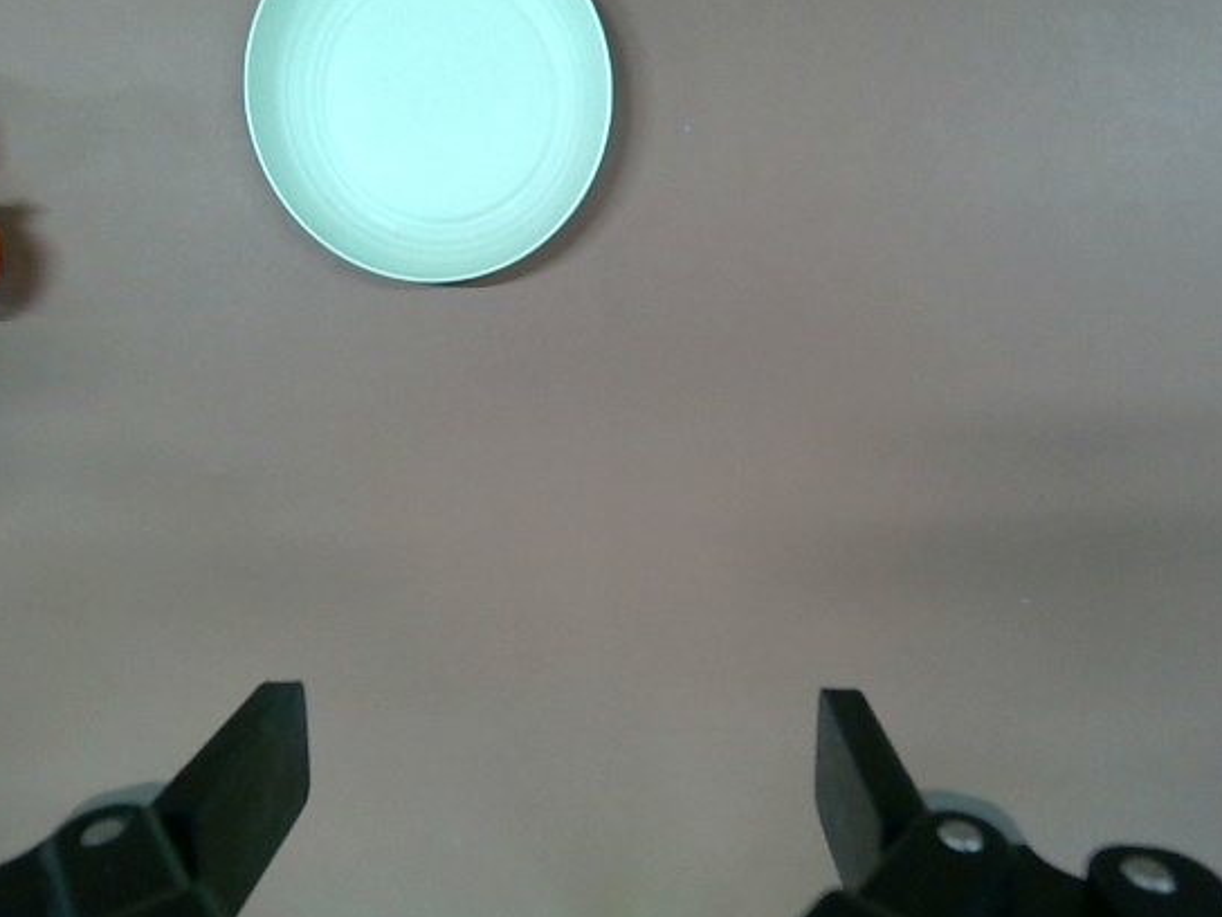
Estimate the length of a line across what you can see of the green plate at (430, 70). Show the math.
True span ~ 22.7 cm
Edge pixels: (245, 87), (612, 87)
Apparent span = 612 - 245 = 367 px
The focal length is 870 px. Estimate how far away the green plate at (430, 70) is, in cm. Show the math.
Distance = focal length * true span / apparent span = 870 * 22.7 / 367 = 53.8 cm
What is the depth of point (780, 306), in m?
0.556
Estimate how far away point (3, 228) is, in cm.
58.3
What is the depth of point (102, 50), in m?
0.557
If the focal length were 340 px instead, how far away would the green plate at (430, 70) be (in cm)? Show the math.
Distance = focal length * true span / apparent span = 340 * 22.7 / 367 = 21.0 cm
